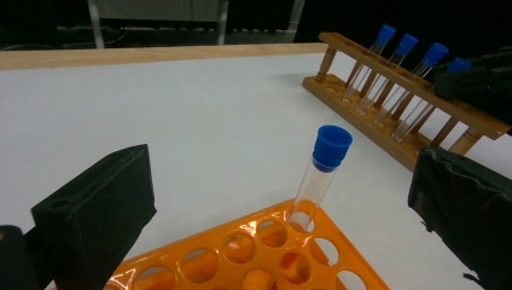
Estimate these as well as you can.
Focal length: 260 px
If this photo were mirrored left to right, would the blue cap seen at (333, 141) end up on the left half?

yes

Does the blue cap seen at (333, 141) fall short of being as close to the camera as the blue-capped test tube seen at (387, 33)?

no

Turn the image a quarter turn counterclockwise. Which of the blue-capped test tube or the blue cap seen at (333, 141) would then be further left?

the blue-capped test tube

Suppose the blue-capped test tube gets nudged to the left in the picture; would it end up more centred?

yes

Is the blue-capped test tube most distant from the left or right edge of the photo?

left

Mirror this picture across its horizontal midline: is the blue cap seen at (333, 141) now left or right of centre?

right

